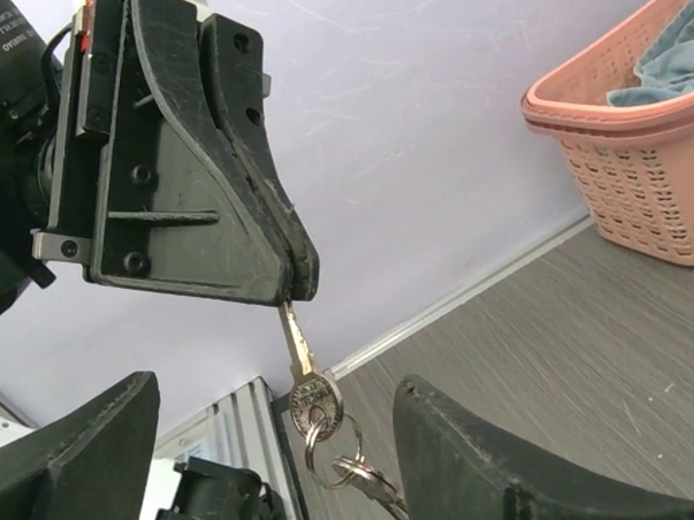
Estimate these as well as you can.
Relative to the end effector, the small silver key at (316, 398) falls on the right.
